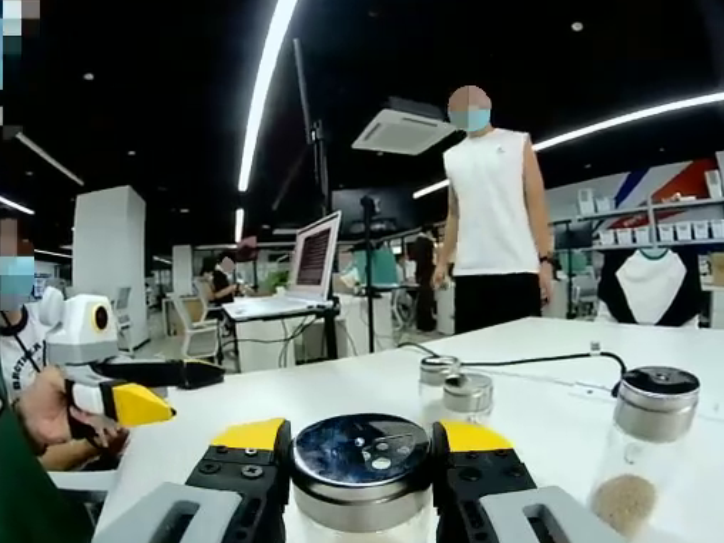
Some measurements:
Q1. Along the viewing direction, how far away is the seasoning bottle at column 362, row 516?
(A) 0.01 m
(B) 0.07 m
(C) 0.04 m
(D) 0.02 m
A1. B

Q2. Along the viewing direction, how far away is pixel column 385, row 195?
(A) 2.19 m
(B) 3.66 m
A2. A

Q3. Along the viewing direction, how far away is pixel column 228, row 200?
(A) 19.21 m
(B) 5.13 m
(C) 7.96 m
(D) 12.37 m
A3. B

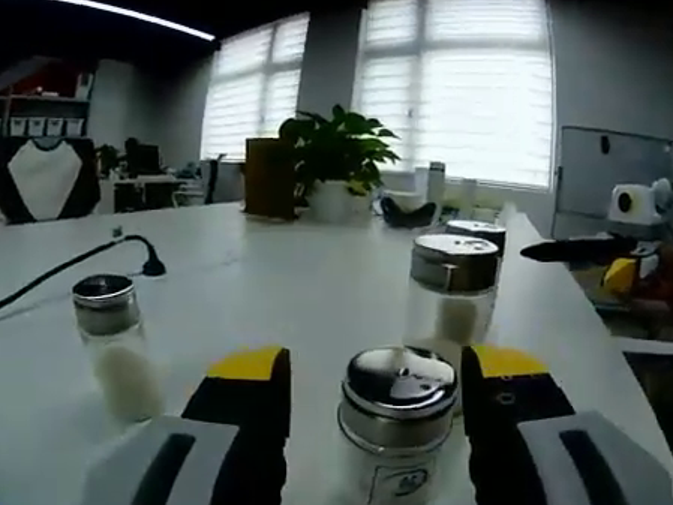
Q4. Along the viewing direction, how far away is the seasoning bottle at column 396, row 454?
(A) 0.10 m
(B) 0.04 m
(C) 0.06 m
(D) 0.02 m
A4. A

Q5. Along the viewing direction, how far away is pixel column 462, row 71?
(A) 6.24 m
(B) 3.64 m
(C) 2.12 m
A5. C

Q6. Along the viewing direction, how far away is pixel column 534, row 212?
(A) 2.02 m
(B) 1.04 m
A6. A

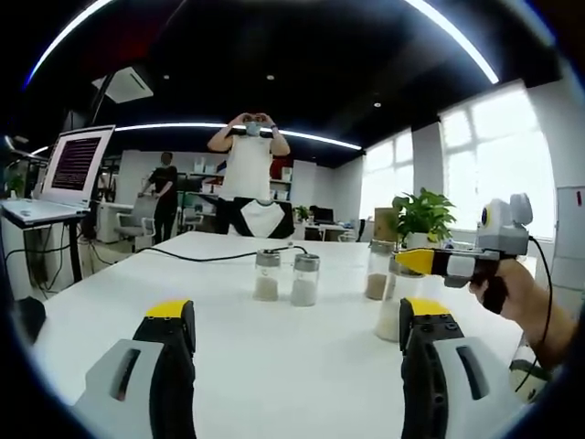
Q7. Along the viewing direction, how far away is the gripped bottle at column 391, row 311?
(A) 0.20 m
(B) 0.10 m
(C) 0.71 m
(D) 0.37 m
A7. A

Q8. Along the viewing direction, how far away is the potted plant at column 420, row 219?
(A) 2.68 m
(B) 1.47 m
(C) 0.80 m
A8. C

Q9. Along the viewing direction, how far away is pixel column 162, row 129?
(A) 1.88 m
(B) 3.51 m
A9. B

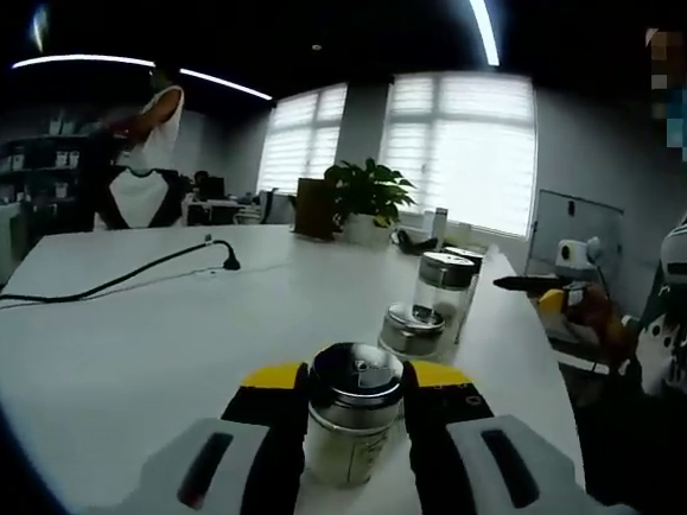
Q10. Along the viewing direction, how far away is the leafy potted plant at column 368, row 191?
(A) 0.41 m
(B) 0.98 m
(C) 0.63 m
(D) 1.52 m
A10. B

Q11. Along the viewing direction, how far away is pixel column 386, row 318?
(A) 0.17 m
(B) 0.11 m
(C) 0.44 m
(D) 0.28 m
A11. A

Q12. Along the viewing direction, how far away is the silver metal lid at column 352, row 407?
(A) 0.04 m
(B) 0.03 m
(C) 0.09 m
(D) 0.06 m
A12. C

